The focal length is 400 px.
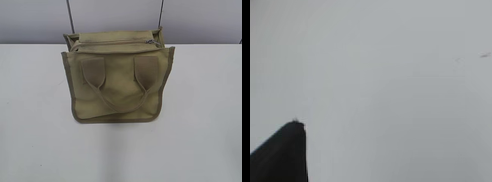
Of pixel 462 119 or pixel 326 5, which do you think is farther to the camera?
pixel 326 5

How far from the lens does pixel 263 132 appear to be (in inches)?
15.14

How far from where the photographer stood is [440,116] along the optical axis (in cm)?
38.1

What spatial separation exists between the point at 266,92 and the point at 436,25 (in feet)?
0.626

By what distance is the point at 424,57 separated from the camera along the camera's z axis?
418mm

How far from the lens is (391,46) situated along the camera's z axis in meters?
0.427

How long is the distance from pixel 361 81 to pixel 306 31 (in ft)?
0.292

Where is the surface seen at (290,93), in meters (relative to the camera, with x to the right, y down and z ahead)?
(-0.078, 0.002, 0.404)

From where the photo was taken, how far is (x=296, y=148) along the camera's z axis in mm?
110

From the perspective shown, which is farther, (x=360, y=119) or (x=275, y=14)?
(x=275, y=14)

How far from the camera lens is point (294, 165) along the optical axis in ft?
0.359

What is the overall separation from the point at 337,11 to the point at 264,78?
0.364ft

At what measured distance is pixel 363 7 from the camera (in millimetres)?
457

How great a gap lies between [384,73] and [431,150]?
0.311ft

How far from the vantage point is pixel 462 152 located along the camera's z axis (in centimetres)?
36.1

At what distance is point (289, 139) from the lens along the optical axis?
109mm

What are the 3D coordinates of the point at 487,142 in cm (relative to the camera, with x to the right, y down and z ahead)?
(10.7, 4.8, 36.4)

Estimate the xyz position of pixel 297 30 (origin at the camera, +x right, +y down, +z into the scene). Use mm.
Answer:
(-79, -65, 444)

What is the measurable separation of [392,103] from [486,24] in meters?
0.145

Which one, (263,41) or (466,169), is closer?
(466,169)

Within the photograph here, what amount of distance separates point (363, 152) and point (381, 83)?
0.075 meters
